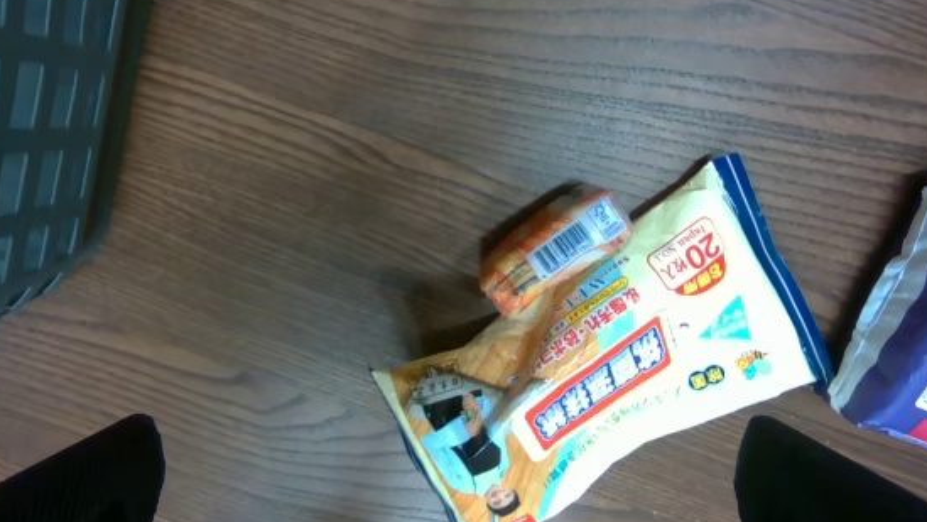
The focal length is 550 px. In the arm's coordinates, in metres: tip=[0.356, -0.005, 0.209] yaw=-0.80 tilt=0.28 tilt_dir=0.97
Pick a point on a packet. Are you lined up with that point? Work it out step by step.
Packet: at (667, 337)
Where the gripper would land: (460, 245)
Error right in the picture ≈ 0.109 m
Error up in the picture ≈ -0.042 m
Picture right, in the arm's axes = (cos(yaw), sin(yaw)) = (cos(-0.80), sin(-0.80)) = (0.697, -0.717)
Picture up, in the arm's axes = (-sin(yaw), cos(yaw)) = (0.717, 0.697)
Move = error right × picture right + error up × picture up = 0.109 × (0.697, -0.717) + (-0.042) × (0.717, 0.697) = (0.046, -0.107) m
Goal = tip + move = (0.356, -0.005) + (0.046, -0.107) = (0.402, -0.112) m
Length of the move = √(0.046² + (-0.107)²) = 0.116 m
Lined up (within 0.02 m)? 0.116 ≥ 0.02, so no
